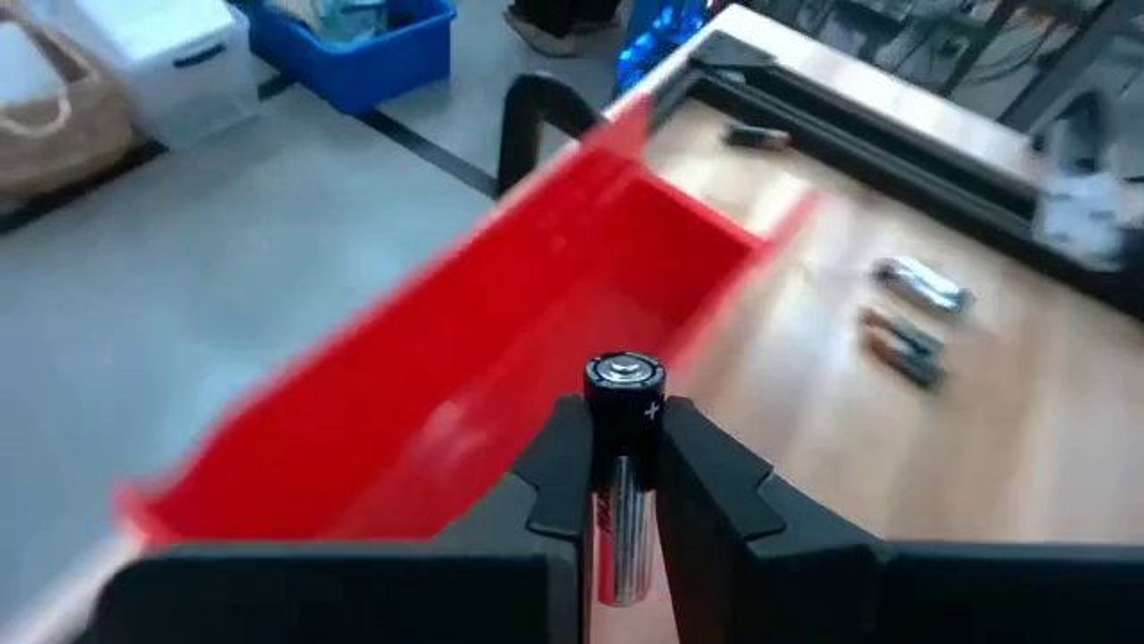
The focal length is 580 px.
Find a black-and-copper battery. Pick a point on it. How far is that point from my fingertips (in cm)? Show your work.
Where the fingertips would meet: at (629, 428), depth ≈ 11.0 cm
Black-and-copper battery: at (626, 376), depth ≈ 9.8 cm
Ahead = object depth - fingertip depth = 9.8 - 11.0 = -1.2 cm
Right of the fingertips ≈ -0.2 cm
Down from the fingertips ≈ -1.1 cm
Total distance = √(ahead² + right² + down²) = √((-1.2)² + (-0.2)² + (-1.1)²) = 1.6 cm
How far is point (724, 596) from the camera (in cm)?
6.7
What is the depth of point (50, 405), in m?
1.096
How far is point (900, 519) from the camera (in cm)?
29.3
